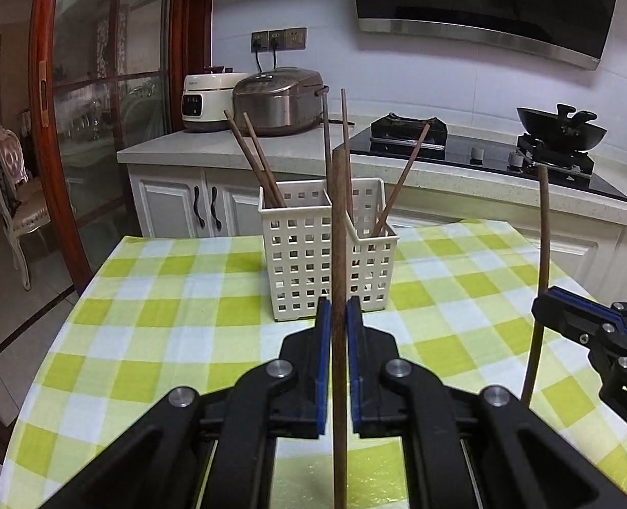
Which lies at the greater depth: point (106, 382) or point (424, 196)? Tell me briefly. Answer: Point (424, 196), it's more distant.
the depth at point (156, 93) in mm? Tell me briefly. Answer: Roughly 1184 mm from the viewpoint.
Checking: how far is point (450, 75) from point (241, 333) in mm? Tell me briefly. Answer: Roughly 1105 mm in a straight line.
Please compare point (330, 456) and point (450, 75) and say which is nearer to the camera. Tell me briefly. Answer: Going with point (330, 456).
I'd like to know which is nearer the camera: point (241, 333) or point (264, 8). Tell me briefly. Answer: It's point (241, 333).
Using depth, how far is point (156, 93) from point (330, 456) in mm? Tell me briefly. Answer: It comes to 1499 mm.
